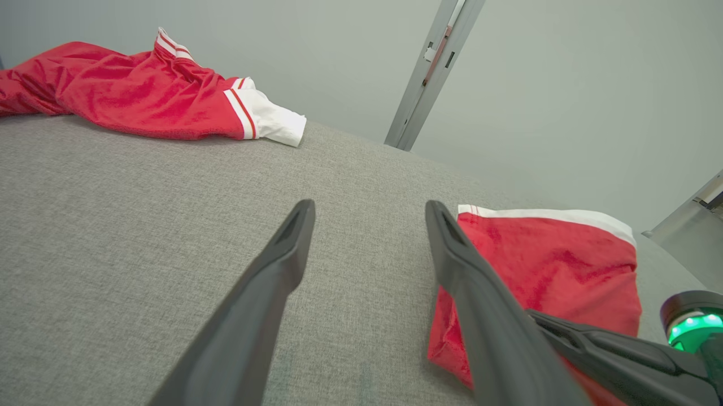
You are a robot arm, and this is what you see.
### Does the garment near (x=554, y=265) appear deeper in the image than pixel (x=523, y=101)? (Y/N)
N.

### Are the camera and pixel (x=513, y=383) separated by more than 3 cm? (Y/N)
Y.

